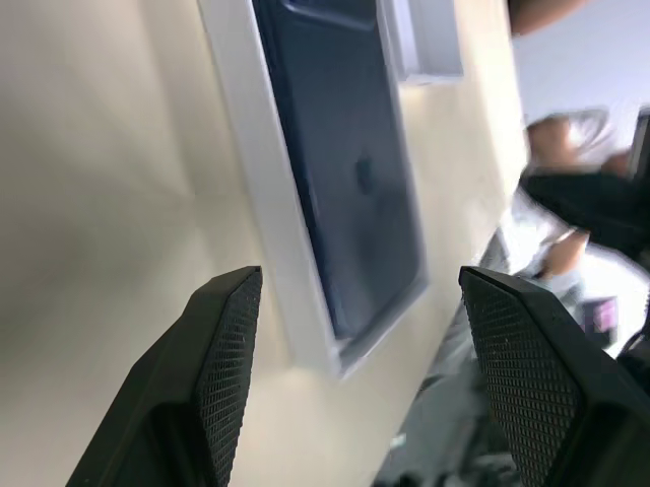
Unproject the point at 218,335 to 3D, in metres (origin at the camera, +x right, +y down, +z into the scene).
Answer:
(-0.018, 0.016, 0.068)

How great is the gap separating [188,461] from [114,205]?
65 millimetres

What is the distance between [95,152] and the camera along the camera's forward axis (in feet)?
0.310

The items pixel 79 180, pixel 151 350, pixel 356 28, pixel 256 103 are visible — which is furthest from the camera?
pixel 356 28

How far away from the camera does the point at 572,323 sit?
0.069 metres

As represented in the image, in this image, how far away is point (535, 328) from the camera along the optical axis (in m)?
0.068

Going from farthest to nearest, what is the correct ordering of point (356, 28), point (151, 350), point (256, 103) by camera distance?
point (356, 28), point (256, 103), point (151, 350)

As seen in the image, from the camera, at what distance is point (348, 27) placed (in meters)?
0.160

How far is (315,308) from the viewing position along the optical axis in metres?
0.133

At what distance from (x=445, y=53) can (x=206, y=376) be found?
0.970ft

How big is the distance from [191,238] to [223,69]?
0.055 m

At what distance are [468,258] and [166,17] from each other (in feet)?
0.998

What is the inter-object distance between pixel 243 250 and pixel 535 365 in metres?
0.092

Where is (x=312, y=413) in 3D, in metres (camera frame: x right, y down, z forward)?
(-0.005, 0.068, 0.159)

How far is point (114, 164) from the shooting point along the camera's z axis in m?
0.098

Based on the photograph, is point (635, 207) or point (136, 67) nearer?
point (136, 67)

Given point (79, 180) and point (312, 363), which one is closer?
point (79, 180)

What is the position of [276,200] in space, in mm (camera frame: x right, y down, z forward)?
(-15, -14, 128)

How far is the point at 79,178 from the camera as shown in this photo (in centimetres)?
9.1

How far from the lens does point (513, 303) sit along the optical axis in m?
0.077

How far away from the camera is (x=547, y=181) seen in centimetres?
19.2

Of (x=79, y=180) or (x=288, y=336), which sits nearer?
(x=79, y=180)

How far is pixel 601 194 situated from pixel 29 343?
0.232 meters
